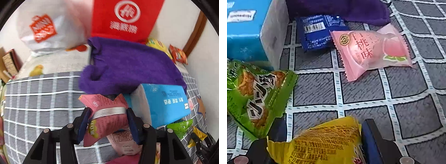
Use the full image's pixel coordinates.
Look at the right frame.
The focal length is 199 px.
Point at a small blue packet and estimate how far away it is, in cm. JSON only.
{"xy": [317, 31], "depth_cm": 20.2}
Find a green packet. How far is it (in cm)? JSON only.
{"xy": [252, 95], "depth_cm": 14.0}
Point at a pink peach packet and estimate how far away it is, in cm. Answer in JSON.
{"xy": [369, 50], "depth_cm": 17.5}
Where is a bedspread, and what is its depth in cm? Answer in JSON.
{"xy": [433, 111], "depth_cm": 14.9}
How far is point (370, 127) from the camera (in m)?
0.10
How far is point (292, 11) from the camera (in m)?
0.23
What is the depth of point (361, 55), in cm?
17.6
